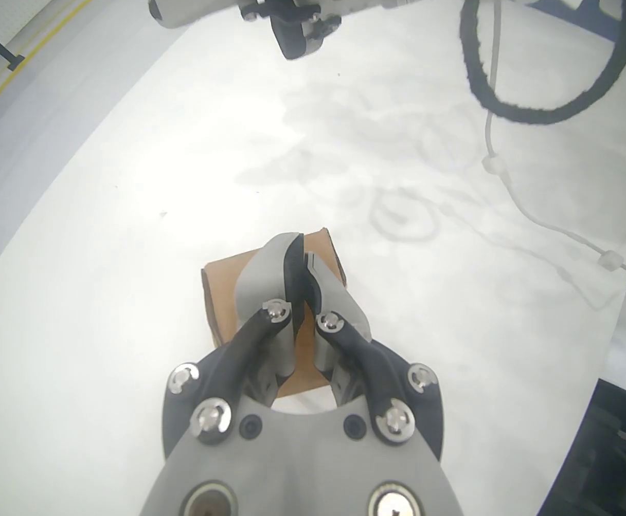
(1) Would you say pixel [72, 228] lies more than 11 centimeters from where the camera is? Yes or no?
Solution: yes
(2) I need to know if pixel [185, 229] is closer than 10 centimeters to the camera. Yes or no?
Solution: no
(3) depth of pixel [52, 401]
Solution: roughly 22.6 centimeters
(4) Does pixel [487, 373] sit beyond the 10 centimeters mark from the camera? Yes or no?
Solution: yes
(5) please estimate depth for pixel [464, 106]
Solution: roughly 24.9 centimeters
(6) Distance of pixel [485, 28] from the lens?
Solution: roughly 27.4 centimeters
